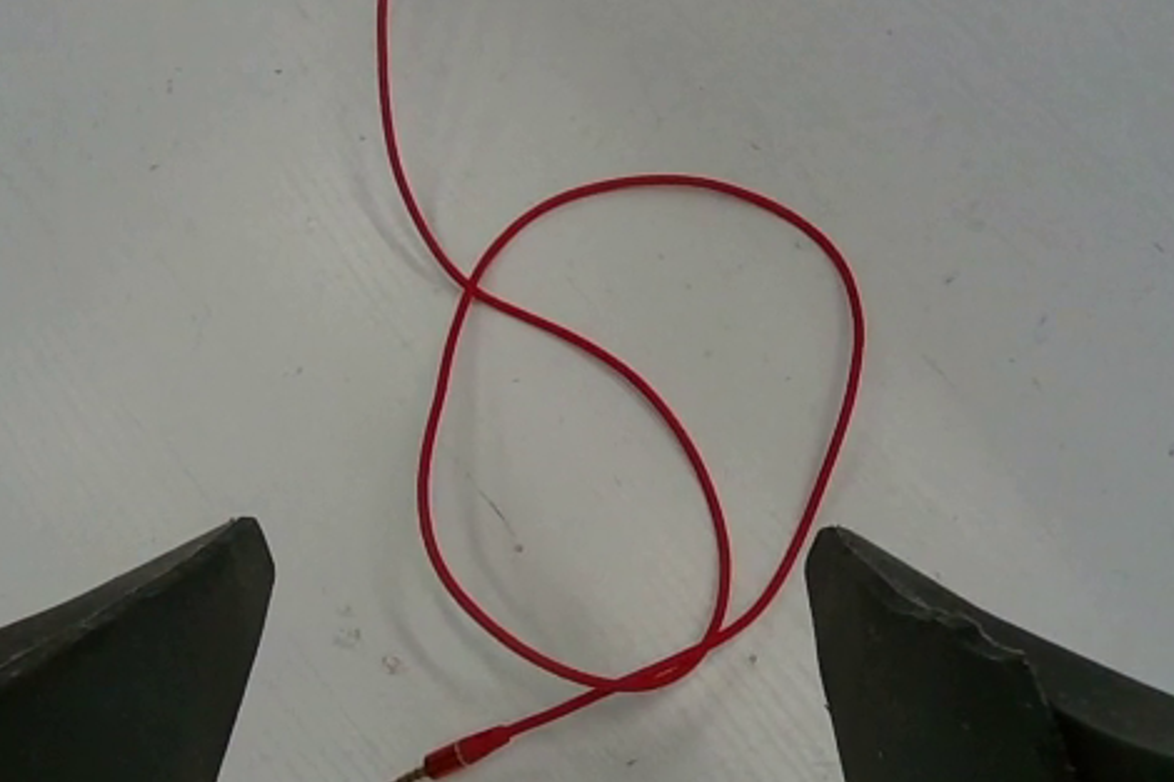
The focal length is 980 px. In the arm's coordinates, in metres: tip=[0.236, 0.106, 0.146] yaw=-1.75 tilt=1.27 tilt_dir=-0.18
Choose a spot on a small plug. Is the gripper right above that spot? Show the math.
Small plug: pixel (453, 763)
Spot straight below the gripper: (560, 671)
Error right in the image: about -0.028 m
Error up in the image: about -0.023 m
Image right, in the arm's axes = (cos(yaw), sin(yaw)) = (cos(-1.75), sin(-1.75)) = (-0.178, -0.984)
Image up, in the arm's axes = (-sin(yaw), cos(yaw)) = (0.984, -0.178)
Move = error right * image right + error up * image up = -0.028 * (-0.178, -0.984) + (-0.023) * (0.984, -0.178) = (-0.018, 0.032) m
New position = tip + move = (0.236, 0.106) + (-0.018, 0.032) = (0.218, 0.138) m
Length of the move = sqrt((-0.018)^2 + 0.032^2) = 0.037 m
Lined up (within 0.02 m)? 0.037 >= 0.02, so no
